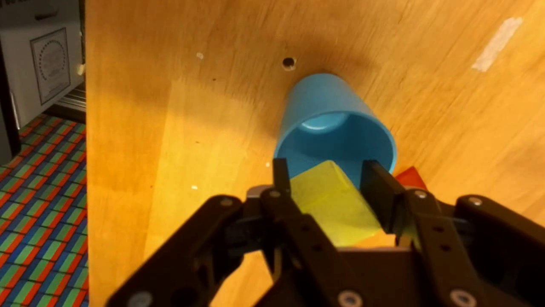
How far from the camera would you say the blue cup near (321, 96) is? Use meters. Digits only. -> 0.181
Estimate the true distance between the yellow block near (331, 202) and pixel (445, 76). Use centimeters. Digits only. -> 15.6
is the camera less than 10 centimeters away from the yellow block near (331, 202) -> no
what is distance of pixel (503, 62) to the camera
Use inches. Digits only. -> 9.0
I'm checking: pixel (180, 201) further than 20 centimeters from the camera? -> yes
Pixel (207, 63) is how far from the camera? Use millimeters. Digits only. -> 229
